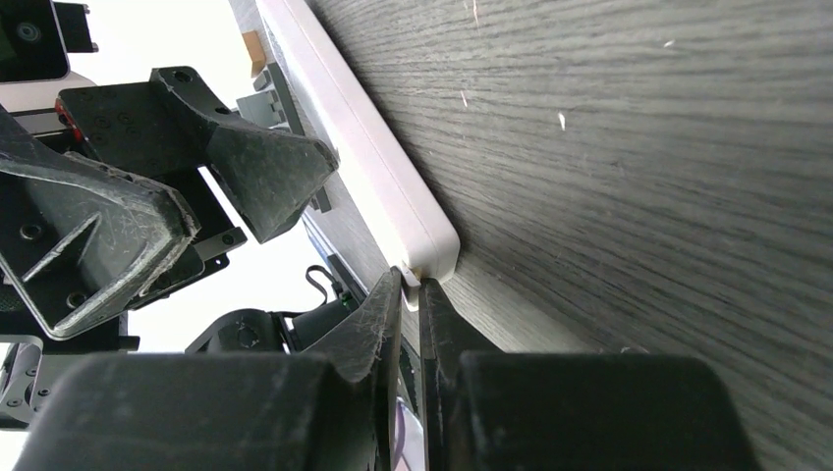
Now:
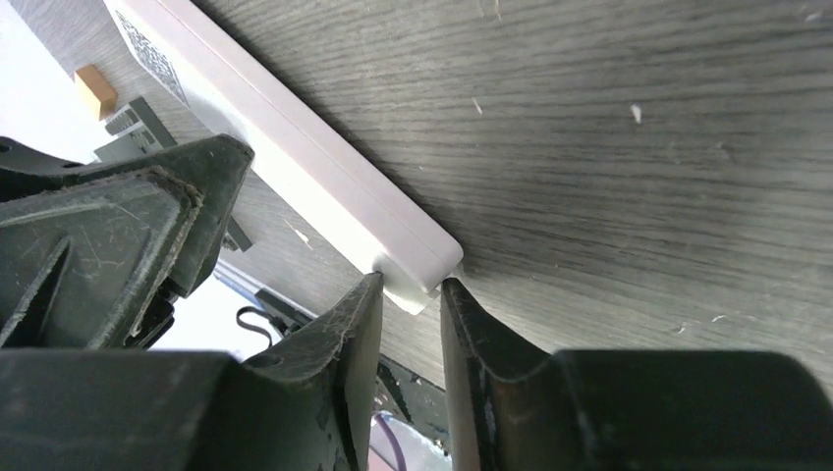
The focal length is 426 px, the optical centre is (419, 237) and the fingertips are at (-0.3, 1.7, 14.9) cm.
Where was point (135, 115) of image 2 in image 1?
[270, 77]
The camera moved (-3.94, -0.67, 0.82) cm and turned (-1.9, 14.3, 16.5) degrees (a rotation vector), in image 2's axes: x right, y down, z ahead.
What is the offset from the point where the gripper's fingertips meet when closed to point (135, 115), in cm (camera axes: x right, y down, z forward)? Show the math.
Match in image 1: (270, 77)
Lens distortion: small
With the camera's turn undone = (270, 77) rotated by (1.9, -14.3, -16.5) degrees = (84, 110)
Shift in x = 84 - 135 = -51 px
Pixels from centre = 84 - 419 = -335 px
Depth = (focal length × move right - pixels from centre × move ahead) / shift = (426 × (-3.94) - (-335) × 0.82) / (-51) = (-1678.44 - (-274.7)) / (-51) = -1403.74 / (-51) = 27.5 cm
Right of the camera ≈ -18.6 cm
Down from the camera ≈ -8.0 cm
From the fingertips = (right, down, depth) - fingertips = (-18.6, -8.0, 27.5) - (-0.3, 1.7, 14.9) = (-18.3, -9.7, 12.6) cm
Would closing now pinch that exact spot? no
